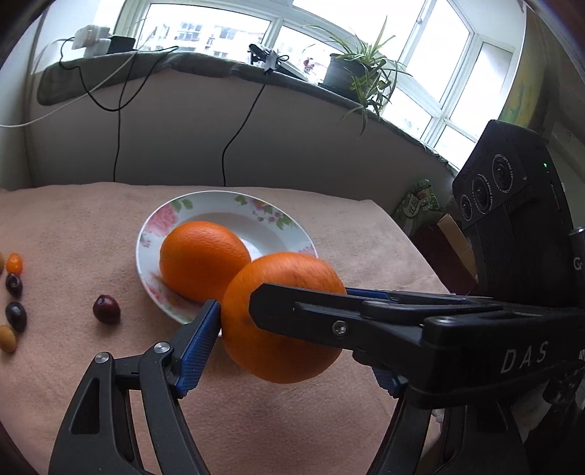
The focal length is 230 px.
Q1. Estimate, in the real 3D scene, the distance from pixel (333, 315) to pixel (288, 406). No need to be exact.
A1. 0.13m

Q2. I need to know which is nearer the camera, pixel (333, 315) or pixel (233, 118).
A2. Pixel (333, 315)

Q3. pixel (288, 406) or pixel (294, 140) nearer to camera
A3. Pixel (288, 406)

